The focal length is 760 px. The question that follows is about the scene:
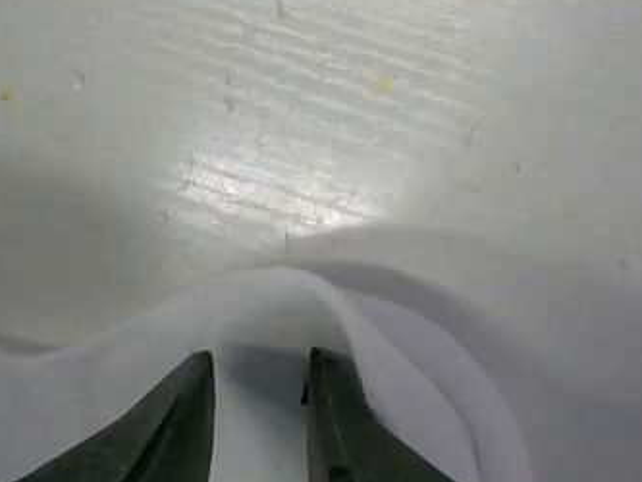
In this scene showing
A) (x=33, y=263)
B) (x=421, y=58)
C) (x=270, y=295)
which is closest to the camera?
(x=421, y=58)

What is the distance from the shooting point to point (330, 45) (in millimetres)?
138

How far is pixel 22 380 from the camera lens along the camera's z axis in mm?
189

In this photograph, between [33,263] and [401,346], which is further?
[33,263]

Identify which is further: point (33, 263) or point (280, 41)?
point (33, 263)

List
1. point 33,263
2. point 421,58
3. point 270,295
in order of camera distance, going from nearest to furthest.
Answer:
1. point 421,58
2. point 270,295
3. point 33,263

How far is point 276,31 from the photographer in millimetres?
142

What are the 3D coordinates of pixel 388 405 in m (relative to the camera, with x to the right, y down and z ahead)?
(0.013, 0.031, 0.144)

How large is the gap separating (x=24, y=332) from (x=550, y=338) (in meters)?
0.127

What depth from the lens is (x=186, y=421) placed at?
0.371ft

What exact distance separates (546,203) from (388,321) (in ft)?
0.122

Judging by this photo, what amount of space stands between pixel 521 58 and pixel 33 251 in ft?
0.389

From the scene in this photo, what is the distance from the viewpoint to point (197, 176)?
0.156m

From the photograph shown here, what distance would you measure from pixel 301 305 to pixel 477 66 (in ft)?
0.188

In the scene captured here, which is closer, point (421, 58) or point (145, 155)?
point (421, 58)

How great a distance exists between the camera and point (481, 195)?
0.134 meters

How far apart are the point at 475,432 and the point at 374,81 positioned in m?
0.068

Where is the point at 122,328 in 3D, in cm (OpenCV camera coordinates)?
(-4.6, 2.0, 17.4)

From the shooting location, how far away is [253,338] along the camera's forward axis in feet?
0.525

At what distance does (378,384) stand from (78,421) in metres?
0.085

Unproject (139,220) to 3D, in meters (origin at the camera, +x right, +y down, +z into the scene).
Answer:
(-0.040, -0.004, 0.164)

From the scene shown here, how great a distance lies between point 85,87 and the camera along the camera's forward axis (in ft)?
0.529

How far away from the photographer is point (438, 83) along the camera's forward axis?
0.132m
